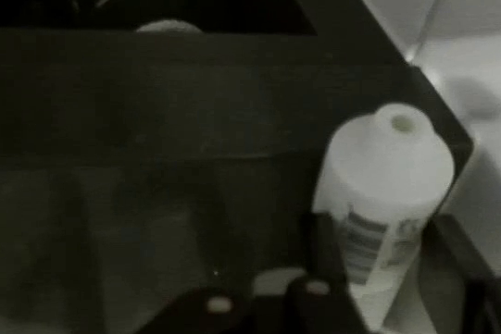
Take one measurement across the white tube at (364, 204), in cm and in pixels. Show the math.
True size ≈ 2.8 cm
Edges: (317, 182), (421, 231)
Size in pixels = √((421 − 317)² + (231 − 182)²) = 115 px
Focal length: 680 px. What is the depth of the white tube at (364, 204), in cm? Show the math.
Depth = focal length × true size ÷ size in pixels = 680 × 2.8 ÷ 115 = 16.6 cm
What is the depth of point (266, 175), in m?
0.173
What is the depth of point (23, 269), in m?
0.172
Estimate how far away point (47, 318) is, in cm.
19.0
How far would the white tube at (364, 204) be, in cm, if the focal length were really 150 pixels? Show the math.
Depth = focal length × true size ÷ size in pixels = 150 × 2.8 ÷ 115 = 3.7 cm
